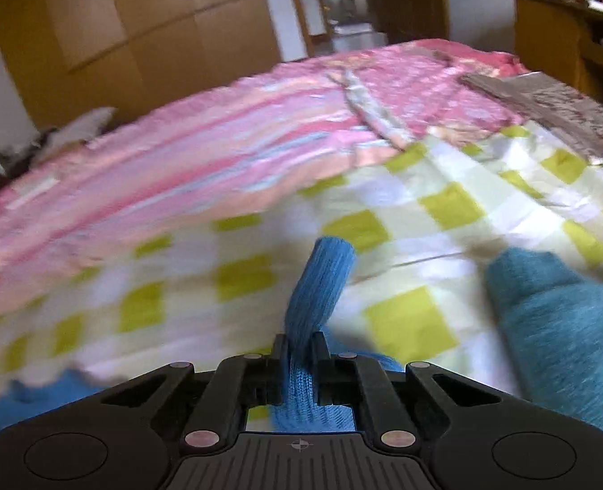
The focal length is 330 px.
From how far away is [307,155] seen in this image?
16.88 inches

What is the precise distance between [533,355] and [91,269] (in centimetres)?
45.4

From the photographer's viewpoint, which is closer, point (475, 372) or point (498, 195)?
point (475, 372)

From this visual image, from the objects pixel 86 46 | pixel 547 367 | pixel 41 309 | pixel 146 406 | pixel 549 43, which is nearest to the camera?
pixel 146 406

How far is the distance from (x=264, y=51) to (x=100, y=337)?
6.573ft

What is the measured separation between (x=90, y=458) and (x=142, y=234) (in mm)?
391

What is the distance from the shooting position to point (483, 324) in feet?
0.657

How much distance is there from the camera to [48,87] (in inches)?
59.27

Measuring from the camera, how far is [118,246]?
38.7 centimetres

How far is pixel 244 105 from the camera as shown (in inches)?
26.41

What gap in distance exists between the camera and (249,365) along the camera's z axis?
9.4 centimetres

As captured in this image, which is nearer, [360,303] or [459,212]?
[360,303]

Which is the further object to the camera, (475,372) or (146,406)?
(475,372)

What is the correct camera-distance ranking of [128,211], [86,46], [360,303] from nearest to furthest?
[360,303] → [128,211] → [86,46]

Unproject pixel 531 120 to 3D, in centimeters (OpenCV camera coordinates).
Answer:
(34.1, -19.1, 38.8)

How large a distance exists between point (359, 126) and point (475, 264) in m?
0.298

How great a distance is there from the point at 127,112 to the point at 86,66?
436mm

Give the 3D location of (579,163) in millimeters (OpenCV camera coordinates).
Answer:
(344, -106, 298)

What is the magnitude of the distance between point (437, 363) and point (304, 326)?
114 millimetres

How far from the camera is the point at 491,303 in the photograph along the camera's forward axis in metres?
0.210

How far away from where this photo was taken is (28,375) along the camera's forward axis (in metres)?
0.257

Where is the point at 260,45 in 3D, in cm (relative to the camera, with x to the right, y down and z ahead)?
(-25.1, -122.1, 177.7)

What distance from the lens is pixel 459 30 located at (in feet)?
5.523
